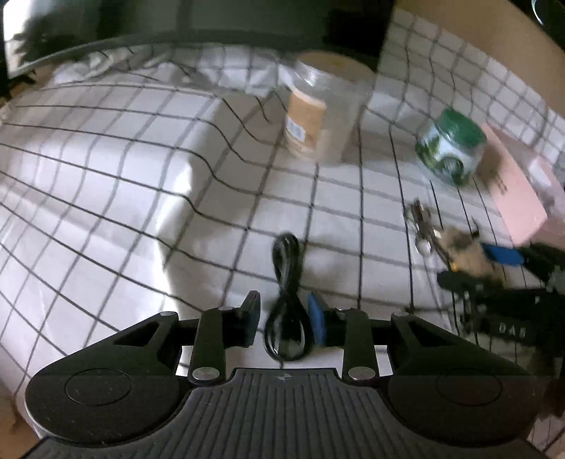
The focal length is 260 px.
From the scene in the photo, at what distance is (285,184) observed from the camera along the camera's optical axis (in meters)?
0.247

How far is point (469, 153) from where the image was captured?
9.18 inches

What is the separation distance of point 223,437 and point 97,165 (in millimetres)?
254

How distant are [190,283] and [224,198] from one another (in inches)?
3.32

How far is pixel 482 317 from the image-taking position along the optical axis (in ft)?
0.495

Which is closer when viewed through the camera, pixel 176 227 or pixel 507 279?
pixel 176 227

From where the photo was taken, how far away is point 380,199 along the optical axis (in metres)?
0.255

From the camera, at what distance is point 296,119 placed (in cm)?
23.6

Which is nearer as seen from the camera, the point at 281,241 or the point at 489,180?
the point at 281,241

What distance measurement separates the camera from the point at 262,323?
16.7cm

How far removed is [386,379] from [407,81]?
39.9 centimetres

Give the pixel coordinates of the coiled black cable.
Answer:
(287,300)

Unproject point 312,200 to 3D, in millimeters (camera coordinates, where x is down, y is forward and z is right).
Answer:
(-32, 240, 26)

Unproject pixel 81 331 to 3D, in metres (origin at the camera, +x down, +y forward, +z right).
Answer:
(0.071, 0.142, -0.148)

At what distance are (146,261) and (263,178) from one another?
13.0cm

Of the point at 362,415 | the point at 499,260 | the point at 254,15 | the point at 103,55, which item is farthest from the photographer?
the point at 103,55

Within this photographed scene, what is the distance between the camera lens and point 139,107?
0.742ft

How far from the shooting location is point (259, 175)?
0.249 meters
